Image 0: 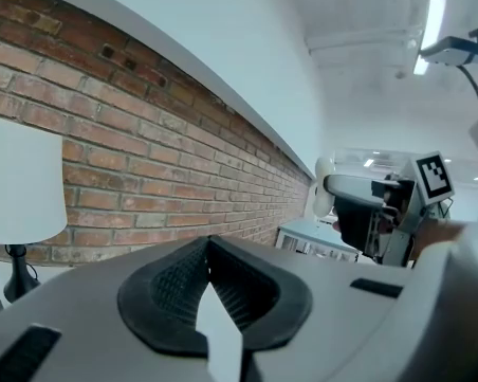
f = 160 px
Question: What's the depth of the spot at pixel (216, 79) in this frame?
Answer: 43.5 cm

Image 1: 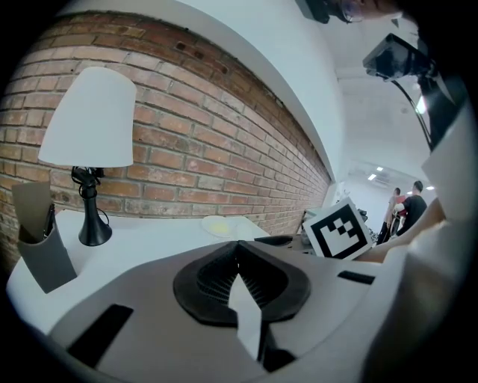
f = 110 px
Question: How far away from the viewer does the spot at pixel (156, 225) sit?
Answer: 31.5 cm

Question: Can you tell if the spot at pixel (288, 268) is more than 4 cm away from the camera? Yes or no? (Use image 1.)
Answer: Yes

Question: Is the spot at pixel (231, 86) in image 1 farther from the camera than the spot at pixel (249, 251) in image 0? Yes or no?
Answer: Yes

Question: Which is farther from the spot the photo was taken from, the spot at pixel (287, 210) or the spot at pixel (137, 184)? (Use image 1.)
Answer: The spot at pixel (287, 210)

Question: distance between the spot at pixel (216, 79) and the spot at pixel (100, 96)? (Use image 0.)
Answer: 35.5 cm

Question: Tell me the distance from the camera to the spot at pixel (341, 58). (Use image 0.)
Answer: 169.4 cm

